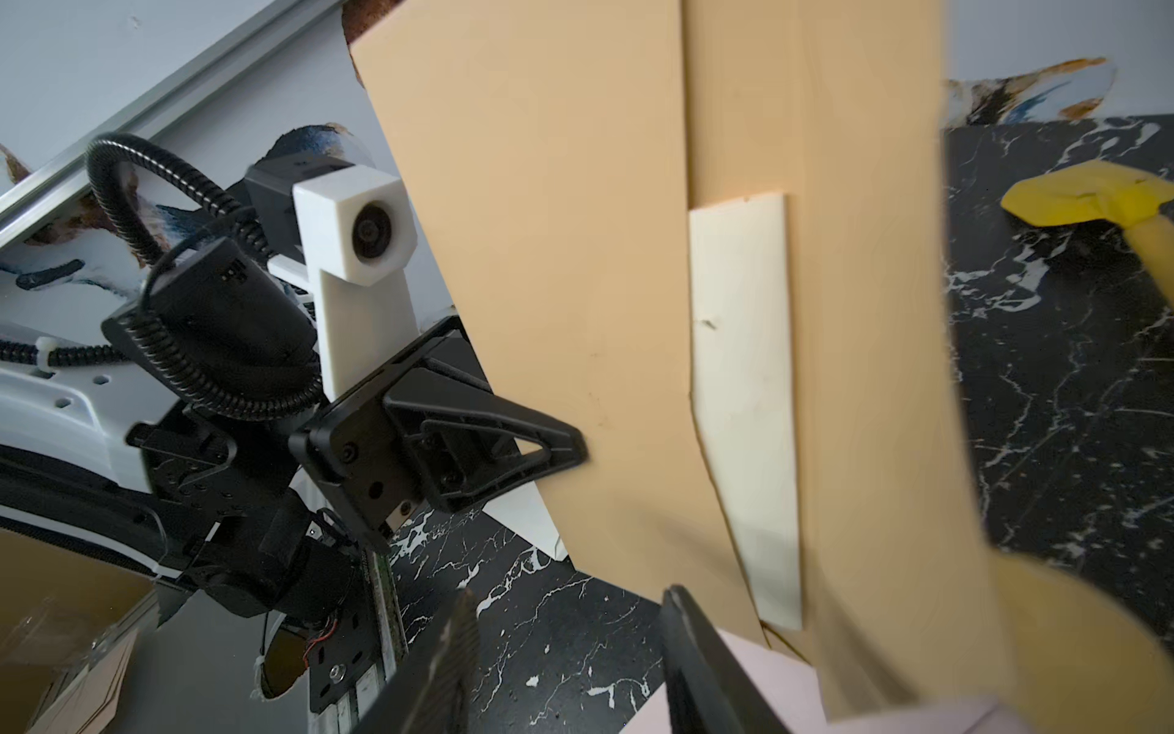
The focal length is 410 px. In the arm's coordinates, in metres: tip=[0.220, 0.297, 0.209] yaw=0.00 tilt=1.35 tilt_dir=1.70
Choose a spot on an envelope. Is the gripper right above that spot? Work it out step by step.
Envelope: pixel (572, 255)
Going straight down, the gripper lands: below the picture
Error right in the picture ~ 0.023 m
Error up in the picture ~ 0.065 m
Picture right, in the arm's axes = (cos(yaw), sin(yaw)) = (cos(0.00), sin(0.00)) = (1.000, 0.000)
Picture up, in the arm's axes = (-sin(yaw), cos(yaw)) = (0.000, 1.000)
Move = error right * picture right + error up * picture up = 0.023 * (1.000, 0.000) + 0.065 * (0.000, 1.000) = (0.023, 0.065) m
Goal = tip + move = (0.220, 0.297) + (0.023, 0.065) = (0.243, 0.362) m
Distance to move = sqrt(0.023**2 + 0.065**2) = 0.069 m
Lined up (within 0.02 m)? 0.069 >= 0.02, so no
